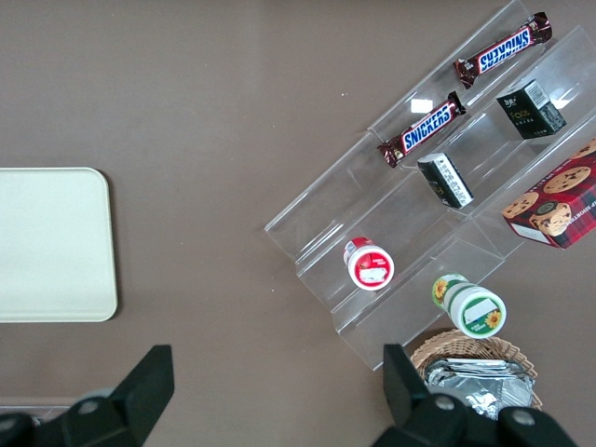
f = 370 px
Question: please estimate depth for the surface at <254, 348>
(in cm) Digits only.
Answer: 63.3

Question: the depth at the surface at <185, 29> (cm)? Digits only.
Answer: 56.0

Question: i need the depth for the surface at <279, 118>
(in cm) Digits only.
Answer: 57.8

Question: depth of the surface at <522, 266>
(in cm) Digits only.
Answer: 60.5

